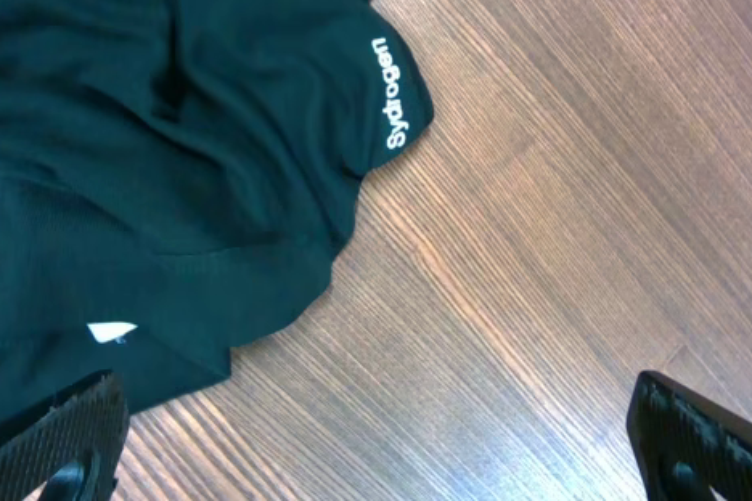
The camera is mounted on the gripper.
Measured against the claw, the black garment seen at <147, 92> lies left.
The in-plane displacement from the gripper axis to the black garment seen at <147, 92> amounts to 89 mm to the left and 26 mm up.
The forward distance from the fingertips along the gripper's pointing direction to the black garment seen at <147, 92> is 128 mm.
